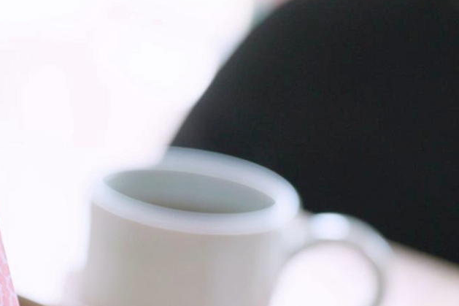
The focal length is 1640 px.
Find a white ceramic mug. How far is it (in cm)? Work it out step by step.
Location: (208, 252)
Endpoints: (89, 242), (385, 263)
Size in pixels = sqrt((385 - 89)^2 + (263 - 242)^2) = 297 px
Real size ≈ 11.8 cm
Distance = focal length * real size / size in pixels = 1640 * 11.8 / 297 = 65.2 cm
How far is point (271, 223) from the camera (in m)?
0.645
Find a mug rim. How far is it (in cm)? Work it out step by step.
Location: (205, 219)
Endpoints: (93, 192), (299, 198)
Size in pixels = sqrt((299 - 93)^2 + (198 - 192)^2) = 206 px
Real size ≈ 8.4 cm
Distance = focal length * real size / size in pixels = 1640 * 8.4 / 206 = 66.9 cm
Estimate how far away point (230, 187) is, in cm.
69.8
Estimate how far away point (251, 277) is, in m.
0.643
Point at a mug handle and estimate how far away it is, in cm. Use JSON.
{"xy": [360, 244], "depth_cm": 69.1}
